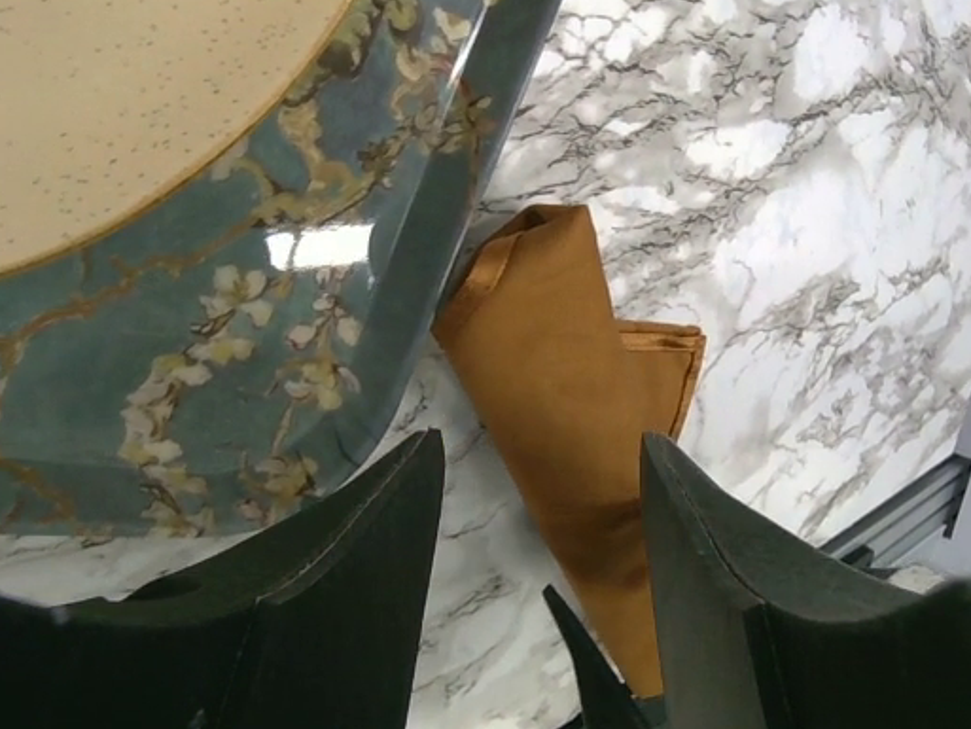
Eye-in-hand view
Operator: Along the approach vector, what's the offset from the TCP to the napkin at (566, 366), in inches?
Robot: 2.9 inches
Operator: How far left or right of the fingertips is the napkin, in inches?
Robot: right: 0.2 inches
